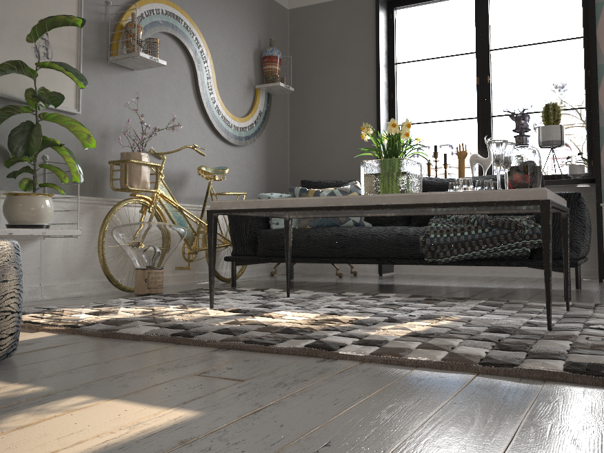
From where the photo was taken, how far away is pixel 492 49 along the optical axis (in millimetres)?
5269

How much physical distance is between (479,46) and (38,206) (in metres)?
3.93

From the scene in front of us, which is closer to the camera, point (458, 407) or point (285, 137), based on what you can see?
point (458, 407)

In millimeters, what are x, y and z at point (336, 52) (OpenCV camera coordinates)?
(332, -1658, 5744)

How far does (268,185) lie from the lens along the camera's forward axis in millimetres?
5646

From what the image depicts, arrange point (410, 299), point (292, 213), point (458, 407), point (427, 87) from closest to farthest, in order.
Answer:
point (458, 407)
point (292, 213)
point (410, 299)
point (427, 87)

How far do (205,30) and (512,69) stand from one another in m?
33.4

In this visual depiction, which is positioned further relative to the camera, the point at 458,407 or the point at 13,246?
the point at 13,246

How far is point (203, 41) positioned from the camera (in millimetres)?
4735

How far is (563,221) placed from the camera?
2.69 metres

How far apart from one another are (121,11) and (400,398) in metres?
3.56

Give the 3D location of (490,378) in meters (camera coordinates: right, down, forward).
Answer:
(0.45, 0.36, 1.48)

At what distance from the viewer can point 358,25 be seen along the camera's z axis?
5641mm

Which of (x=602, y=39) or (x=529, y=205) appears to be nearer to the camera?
(x=529, y=205)

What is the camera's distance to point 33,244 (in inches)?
135

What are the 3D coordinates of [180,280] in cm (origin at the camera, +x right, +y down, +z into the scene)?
(-89, 40, 452)

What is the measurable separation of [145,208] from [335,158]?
2.27 meters

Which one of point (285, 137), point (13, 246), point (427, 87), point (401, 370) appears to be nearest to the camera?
point (401, 370)

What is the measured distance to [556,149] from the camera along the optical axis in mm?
33480

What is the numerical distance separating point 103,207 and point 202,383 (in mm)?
2689

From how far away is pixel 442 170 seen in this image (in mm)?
36538

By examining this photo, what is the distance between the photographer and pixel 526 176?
2.60 m

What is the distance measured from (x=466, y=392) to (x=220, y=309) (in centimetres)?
175
